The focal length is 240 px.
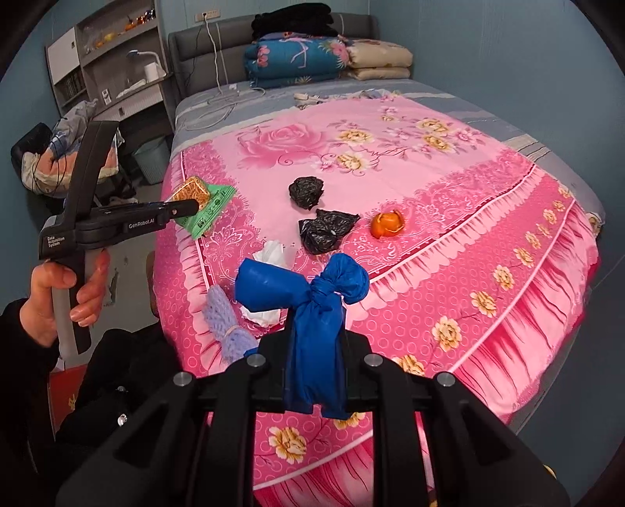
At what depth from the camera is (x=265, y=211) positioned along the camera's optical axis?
18.57 inches

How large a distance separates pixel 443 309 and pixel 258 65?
148.3 cm

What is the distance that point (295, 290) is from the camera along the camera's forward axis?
0.119 metres

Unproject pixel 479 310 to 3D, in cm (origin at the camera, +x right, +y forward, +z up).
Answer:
(25.8, 30.5, -8.9)

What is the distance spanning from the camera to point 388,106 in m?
0.872

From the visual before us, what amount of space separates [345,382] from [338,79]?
5.875ft

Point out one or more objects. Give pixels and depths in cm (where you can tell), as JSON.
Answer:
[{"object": "white tissue", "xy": [270, 254], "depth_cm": 37.4}, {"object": "purple foam net", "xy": [227, 324]}, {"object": "knotted blue plastic bag", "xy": [313, 308], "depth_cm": 11.5}, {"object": "crumpled black bag", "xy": [307, 191], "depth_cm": 43.6}, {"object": "charger cable", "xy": [217, 79]}, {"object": "orange peel", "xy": [387, 224], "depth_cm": 40.2}]

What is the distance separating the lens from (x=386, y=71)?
1361mm

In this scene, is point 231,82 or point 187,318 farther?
point 231,82

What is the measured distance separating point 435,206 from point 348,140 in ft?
1.151

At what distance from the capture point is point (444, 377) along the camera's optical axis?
6.7 centimetres

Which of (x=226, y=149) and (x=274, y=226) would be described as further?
(x=226, y=149)

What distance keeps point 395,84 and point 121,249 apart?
6.824 ft

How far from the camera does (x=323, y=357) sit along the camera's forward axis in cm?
9.9

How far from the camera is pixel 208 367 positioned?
27.7 centimetres

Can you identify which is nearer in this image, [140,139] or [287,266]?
[287,266]

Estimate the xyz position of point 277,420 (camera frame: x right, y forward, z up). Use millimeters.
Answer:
(-43, 233, -199)

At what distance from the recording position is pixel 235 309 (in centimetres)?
33.0
